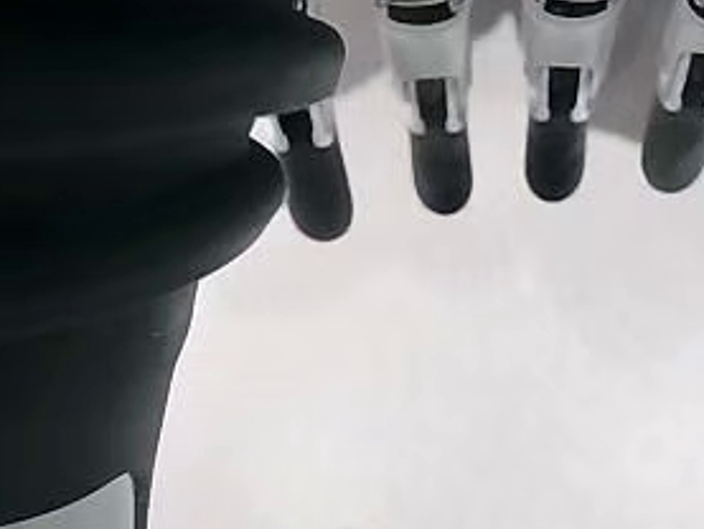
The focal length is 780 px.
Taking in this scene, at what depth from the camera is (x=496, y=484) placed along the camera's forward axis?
0.649 meters

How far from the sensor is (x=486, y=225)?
0.732m

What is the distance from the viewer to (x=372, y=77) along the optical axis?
2.765ft

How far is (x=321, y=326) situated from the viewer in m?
0.769

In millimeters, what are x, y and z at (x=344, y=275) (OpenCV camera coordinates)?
(-6, 13, 778)

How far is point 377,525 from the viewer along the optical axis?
68.2cm

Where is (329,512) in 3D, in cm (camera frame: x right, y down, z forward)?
(-1.9, 22.3, 70.4)

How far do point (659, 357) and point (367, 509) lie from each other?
28.8 centimetres

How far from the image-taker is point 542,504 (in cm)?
62.7

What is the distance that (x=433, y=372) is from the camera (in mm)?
707

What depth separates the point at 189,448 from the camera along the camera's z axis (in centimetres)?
78.4

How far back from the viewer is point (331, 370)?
2.459ft

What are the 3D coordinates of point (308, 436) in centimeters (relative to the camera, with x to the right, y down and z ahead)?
(-3.8, 16.1, 73.7)
